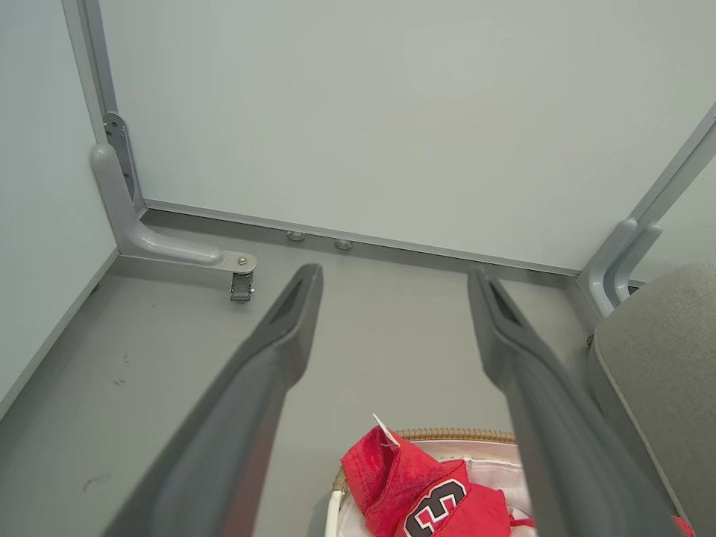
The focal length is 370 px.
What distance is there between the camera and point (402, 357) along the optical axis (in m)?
0.633

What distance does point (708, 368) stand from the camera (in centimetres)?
39.8

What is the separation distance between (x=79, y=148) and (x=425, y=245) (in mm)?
568

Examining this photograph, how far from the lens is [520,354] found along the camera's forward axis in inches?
2.99

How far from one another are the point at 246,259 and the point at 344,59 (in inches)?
13.76

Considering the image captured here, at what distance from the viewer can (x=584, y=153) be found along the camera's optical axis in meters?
0.596

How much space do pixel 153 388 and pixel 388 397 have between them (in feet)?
1.107

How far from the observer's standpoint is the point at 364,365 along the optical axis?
0.610 meters

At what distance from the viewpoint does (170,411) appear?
507 mm

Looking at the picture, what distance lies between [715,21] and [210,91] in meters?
0.746

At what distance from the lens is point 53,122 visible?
396 millimetres

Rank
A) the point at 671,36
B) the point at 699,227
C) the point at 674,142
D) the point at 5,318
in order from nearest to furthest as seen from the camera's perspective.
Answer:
the point at 5,318, the point at 671,36, the point at 674,142, the point at 699,227

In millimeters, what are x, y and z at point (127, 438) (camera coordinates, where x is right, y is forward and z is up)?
(-289, 475, -215)

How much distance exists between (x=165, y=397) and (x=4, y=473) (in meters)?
0.180

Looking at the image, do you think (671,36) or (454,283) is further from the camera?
(454,283)

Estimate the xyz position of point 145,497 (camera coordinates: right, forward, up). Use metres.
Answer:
(-0.031, 0.055, -0.034)

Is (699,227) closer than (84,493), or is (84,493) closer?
(84,493)

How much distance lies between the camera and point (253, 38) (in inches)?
19.42

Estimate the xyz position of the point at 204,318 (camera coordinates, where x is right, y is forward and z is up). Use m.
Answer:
(-0.251, 0.620, -0.083)

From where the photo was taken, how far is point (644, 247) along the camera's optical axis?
2.385ft

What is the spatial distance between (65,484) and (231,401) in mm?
525

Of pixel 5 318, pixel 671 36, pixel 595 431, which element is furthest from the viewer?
pixel 671 36
